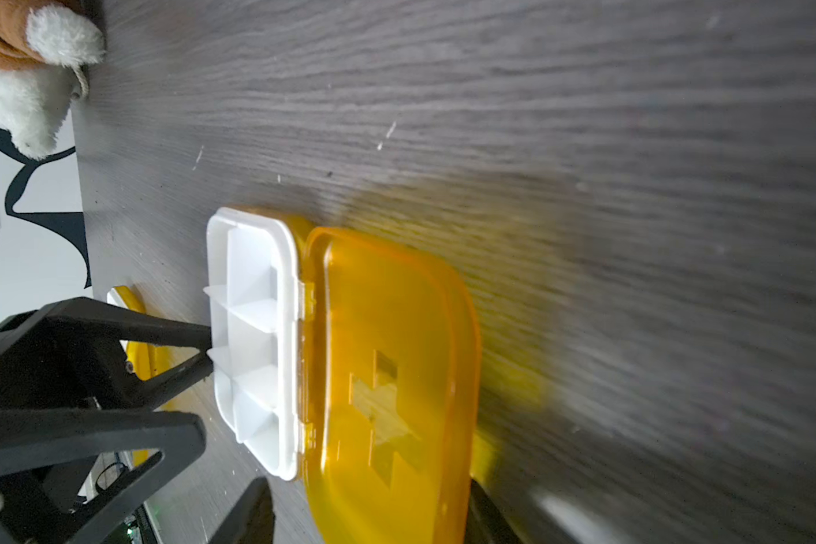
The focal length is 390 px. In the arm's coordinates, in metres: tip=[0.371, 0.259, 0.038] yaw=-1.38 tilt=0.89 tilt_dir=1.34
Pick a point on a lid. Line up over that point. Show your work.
Lid: pixel (393, 373)
Going straight down, the gripper lands at: (439, 455)
Error right in the picture ≈ -0.004 m
Error up in the picture ≈ 0.026 m
Picture right, in the arm's axes = (cos(yaw), sin(yaw)) = (cos(-1.38), sin(-1.38)) = (0.190, -0.982)
Picture up, in the arm's axes = (-sin(yaw), cos(yaw)) = (0.982, 0.190)
Move = error right × picture right + error up × picture up = -0.004 × (0.190, -0.982) + 0.026 × (0.982, 0.190) = (0.025, 0.009) m
Target = tip + move = (0.371, 0.259) + (0.025, 0.009) = (0.396, 0.268) m
Distance to move = √(0.025² + 0.009²) = 0.027 m
Lined up before the move (within 0.02 m)? 0.027 ≥ 0.02, so no
